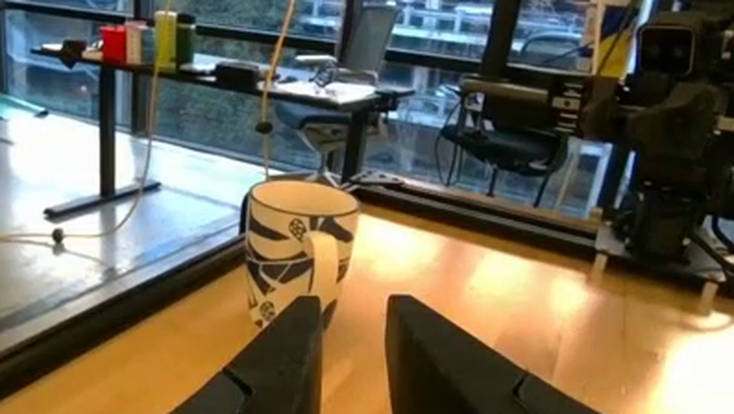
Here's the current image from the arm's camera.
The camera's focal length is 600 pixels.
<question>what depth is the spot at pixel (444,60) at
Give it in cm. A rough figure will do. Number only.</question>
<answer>353</answer>
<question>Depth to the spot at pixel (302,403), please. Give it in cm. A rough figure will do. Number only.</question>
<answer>7</answer>
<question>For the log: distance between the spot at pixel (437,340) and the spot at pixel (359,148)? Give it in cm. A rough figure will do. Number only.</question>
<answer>249</answer>
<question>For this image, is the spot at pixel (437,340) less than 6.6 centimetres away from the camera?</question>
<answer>No.</answer>
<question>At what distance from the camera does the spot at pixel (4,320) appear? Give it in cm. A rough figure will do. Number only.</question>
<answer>190</answer>
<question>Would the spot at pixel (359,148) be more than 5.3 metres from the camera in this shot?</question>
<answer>No.</answer>
